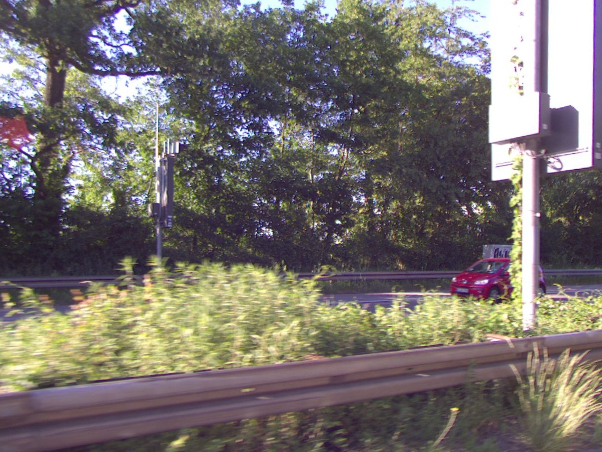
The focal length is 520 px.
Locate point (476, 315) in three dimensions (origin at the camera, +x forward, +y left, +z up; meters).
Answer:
(5.23, -1.75, -0.86)

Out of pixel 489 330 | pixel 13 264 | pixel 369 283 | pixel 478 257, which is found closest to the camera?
pixel 489 330

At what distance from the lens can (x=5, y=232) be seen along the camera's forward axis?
56.6 ft

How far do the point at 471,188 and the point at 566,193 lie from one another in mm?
12367

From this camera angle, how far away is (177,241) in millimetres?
20630

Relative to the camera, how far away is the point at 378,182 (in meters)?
27.9

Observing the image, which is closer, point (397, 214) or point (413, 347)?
point (413, 347)

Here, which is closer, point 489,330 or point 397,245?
point 489,330

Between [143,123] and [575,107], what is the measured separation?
19.2m

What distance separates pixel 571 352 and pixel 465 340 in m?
0.98

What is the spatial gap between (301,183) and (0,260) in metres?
12.1

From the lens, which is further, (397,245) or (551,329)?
(397,245)

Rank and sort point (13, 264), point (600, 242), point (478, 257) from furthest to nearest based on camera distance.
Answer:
point (600, 242) → point (478, 257) → point (13, 264)

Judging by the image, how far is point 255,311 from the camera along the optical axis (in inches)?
155

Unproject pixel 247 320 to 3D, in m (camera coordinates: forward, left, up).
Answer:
(3.92, 0.41, -0.69)

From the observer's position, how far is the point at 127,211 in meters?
19.0

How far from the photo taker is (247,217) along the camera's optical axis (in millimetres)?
22330

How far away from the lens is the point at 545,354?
14.8 feet

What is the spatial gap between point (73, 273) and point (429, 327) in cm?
1316

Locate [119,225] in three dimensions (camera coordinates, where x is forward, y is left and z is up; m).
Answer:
(19.18, 6.77, 0.01)

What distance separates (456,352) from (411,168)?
18965 millimetres

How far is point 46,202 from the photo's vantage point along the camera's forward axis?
59.0 feet

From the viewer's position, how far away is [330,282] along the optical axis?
2015 cm
